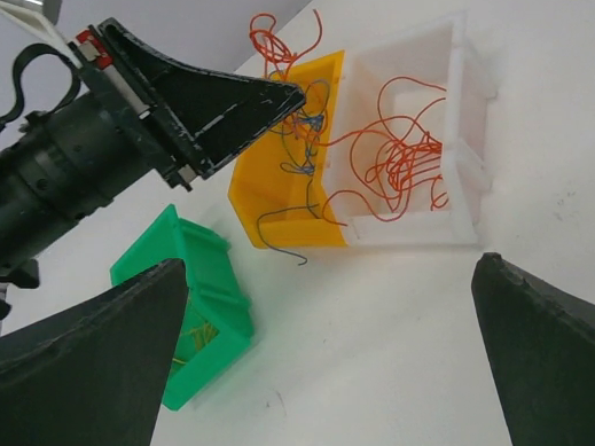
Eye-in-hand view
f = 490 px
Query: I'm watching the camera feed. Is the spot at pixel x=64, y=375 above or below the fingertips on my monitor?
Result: In the shot, the spot at pixel x=64, y=375 is below the fingertips.
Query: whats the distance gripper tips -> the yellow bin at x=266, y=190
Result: I estimate 0.395 m.
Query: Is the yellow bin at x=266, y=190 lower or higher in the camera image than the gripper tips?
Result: In the camera image, the yellow bin at x=266, y=190 appears higher than the gripper tips.
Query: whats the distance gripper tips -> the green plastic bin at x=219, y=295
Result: I estimate 0.362 m.
